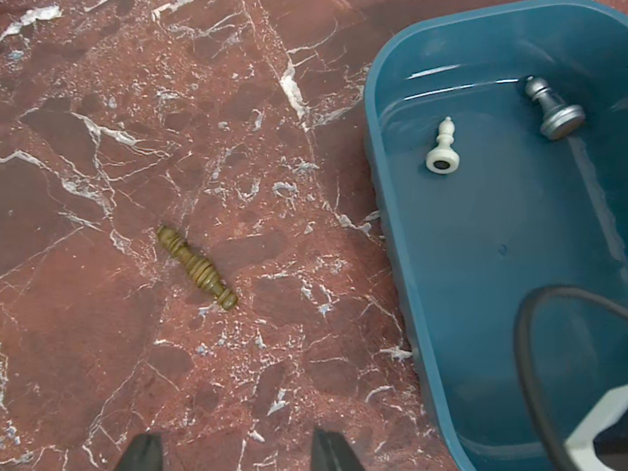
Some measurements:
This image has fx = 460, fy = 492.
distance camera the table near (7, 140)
301 millimeters.
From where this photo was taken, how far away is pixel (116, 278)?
292 millimeters.
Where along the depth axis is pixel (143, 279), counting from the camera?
293 millimeters.
